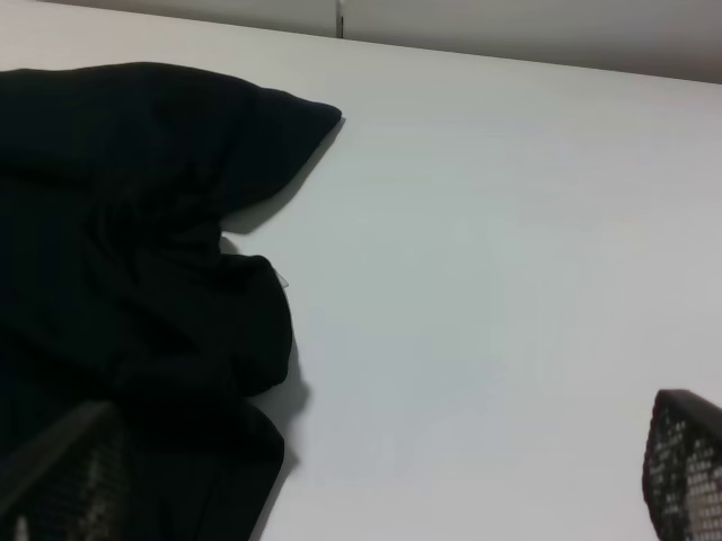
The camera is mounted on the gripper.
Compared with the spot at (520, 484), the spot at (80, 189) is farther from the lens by twelve centimetres.
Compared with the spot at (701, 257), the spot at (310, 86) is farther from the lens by thirteen centimetres.
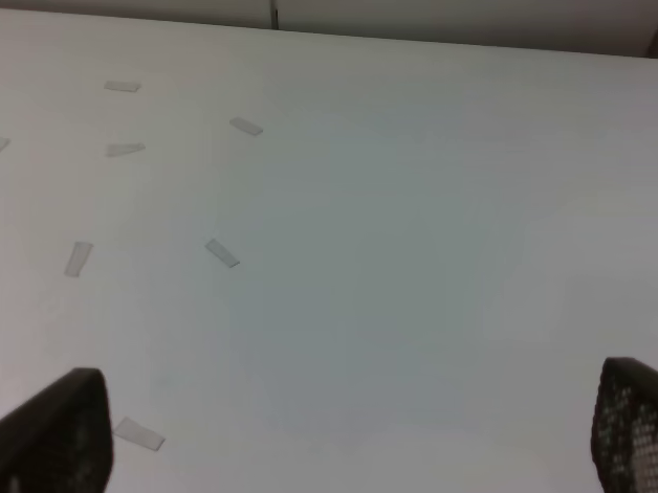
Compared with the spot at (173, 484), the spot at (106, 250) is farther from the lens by twelve centimetres.
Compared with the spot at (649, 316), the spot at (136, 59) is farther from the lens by twenty-one centimetres.
